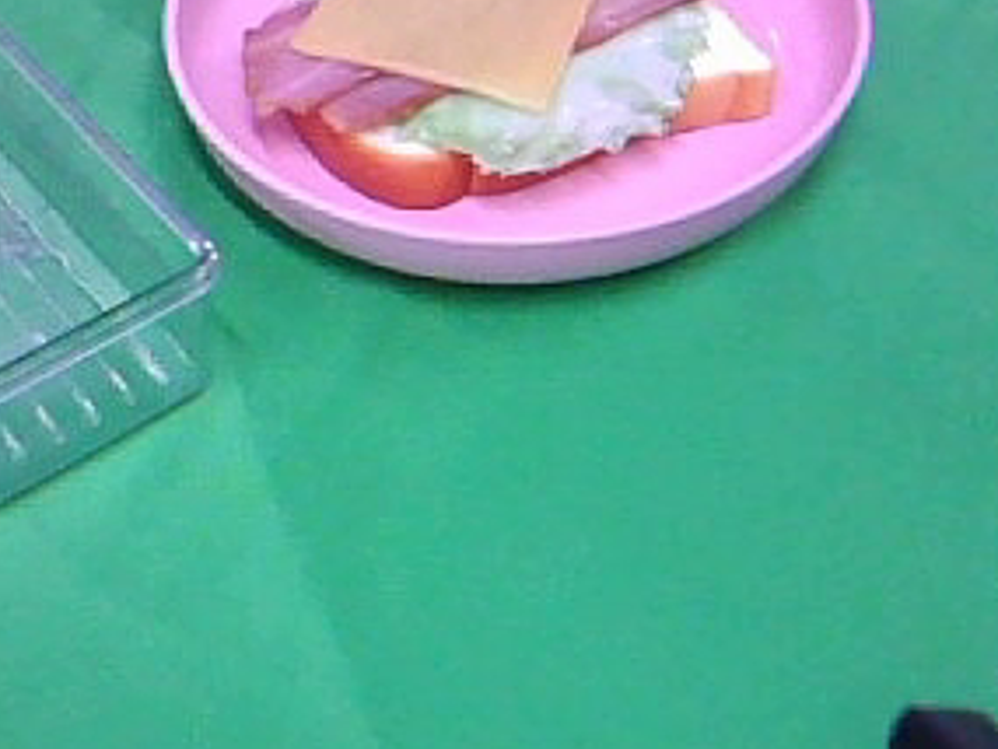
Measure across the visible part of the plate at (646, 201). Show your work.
Actual span ≈ 20.8 cm
Opposite edges: (166, 42), (866, 42)
Span in the image = 866 - 166 = 700 px
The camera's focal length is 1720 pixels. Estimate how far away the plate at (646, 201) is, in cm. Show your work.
Distance = focal length × actual span / span in the image = 1720 × 20.8 / 700 = 51.1 cm
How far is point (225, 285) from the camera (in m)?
0.493
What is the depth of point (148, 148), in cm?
53.1
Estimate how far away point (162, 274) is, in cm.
45.8
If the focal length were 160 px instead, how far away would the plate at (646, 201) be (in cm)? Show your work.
Distance = focal length × actual span / span in the image = 160 × 20.8 / 700 = 4.8 cm
